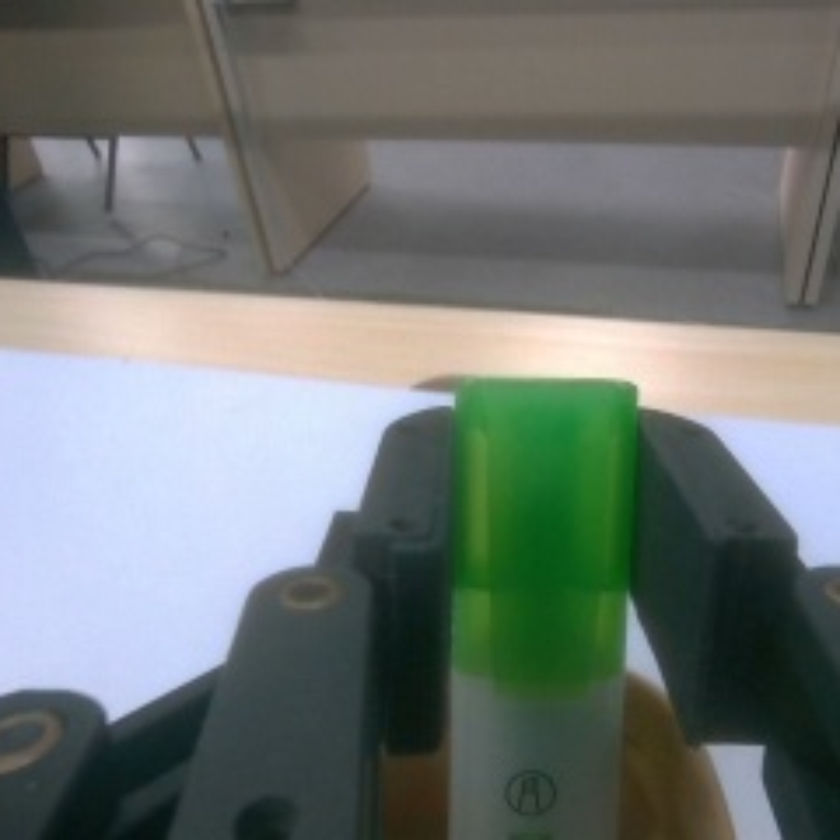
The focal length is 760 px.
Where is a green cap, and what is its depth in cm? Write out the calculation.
Pixel: (544, 428)
Edge pixels: (538, 692), (547, 384)
Span in pixels = sqrt((547 - 538)^2 + (692 - 384)^2) = 308 px
True span ≈ 3.8 cm
Depth = focal length * true span / span in pixels = 760 * 3.8 / 308 = 9.4 cm
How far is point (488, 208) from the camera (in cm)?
196.9
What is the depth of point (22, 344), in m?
0.413
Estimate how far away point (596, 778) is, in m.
0.096
